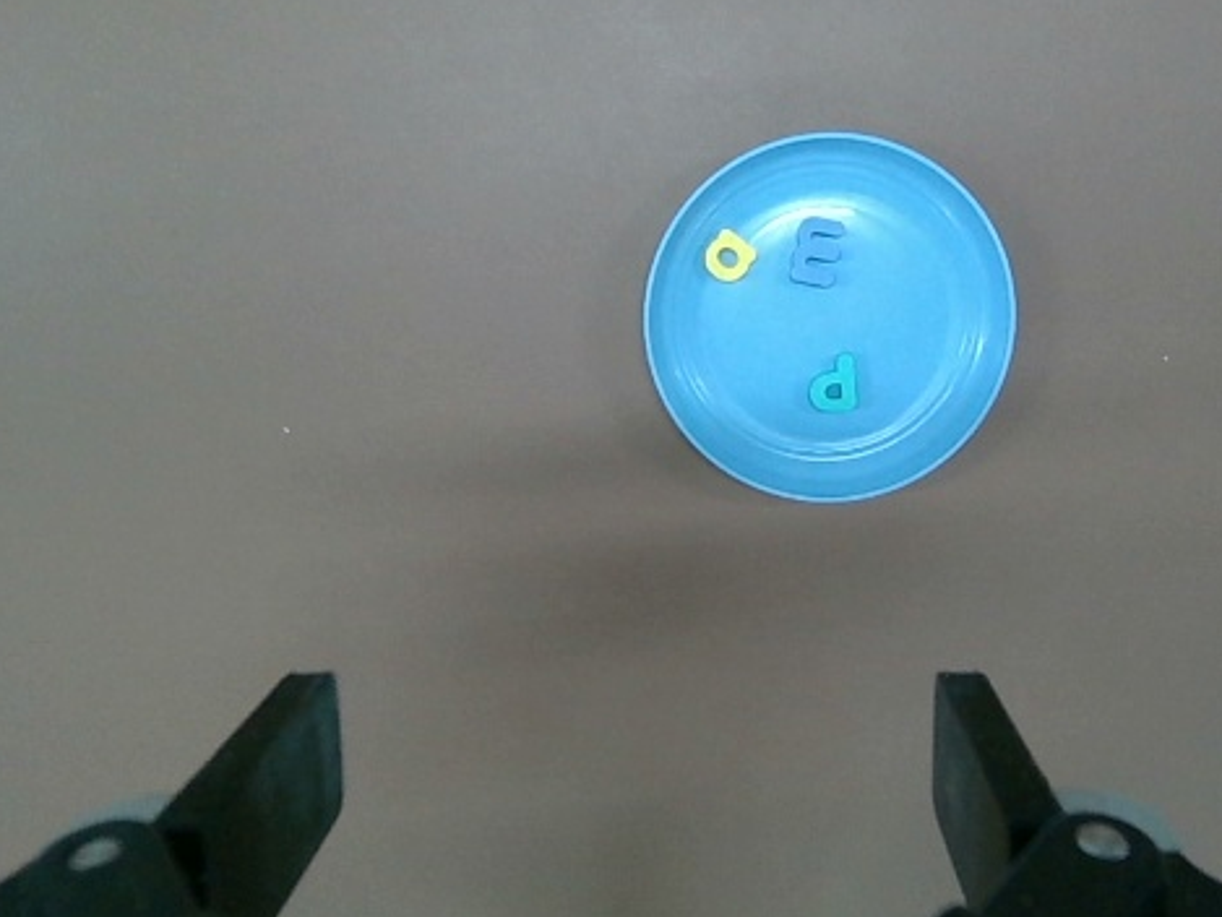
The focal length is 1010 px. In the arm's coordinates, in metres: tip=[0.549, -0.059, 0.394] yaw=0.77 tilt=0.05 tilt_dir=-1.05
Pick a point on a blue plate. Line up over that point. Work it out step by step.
Blue plate: pixel (832, 282)
Spot straight below the gripper: (693, 335)
Gap right in the image ≈ 0.076 m
Gap up in the image ≈ 0.027 m
Image right, in the arm's axes = (cos(yaw), sin(yaw)) = (cos(0.77), sin(0.77)) = (0.718, 0.696)
Image up, in the arm's axes = (-sin(yaw), cos(yaw)) = (-0.696, 0.718)
Move = gap right × image right + gap up × image up = 0.076 × (0.718, 0.696) + 0.027 × (-0.696, 0.718) = (0.036, 0.072) m
New position = tip + move = (0.549, -0.059) + (0.036, 0.072) = (0.585, 0.013) m
Length of the move = √(0.036² + 0.072²) = 0.080 m
Lined up to begin with (within 0.02 m)? 0.080 ≥ 0.02, so no
